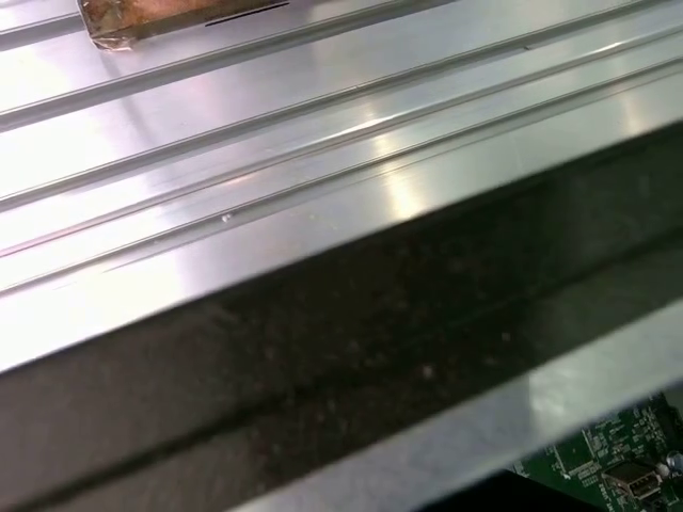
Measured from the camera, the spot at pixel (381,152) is 212 mm away.
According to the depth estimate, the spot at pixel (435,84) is 220 mm from the camera.
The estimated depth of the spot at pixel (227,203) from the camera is 201 mm.
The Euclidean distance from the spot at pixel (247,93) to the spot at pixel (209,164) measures 41 mm.
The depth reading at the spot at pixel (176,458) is 224 mm.
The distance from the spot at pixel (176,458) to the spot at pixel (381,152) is 194 mm.
